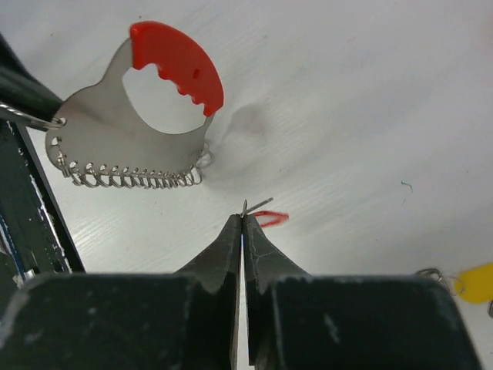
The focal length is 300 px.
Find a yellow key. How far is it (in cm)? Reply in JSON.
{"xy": [473, 284], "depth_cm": 21.4}
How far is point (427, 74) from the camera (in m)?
0.22
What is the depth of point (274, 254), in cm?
9.3
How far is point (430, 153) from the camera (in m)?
0.22
